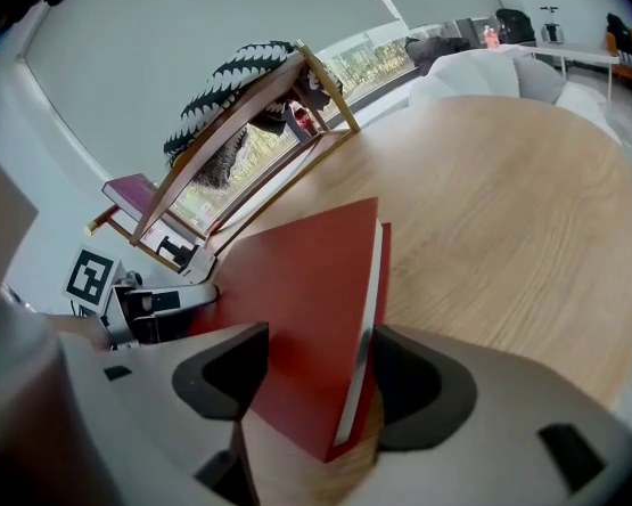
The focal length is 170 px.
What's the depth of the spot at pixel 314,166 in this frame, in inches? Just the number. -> 15.0
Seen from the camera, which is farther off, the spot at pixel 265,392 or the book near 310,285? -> book near 310,285
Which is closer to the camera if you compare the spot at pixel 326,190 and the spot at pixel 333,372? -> spot at pixel 333,372
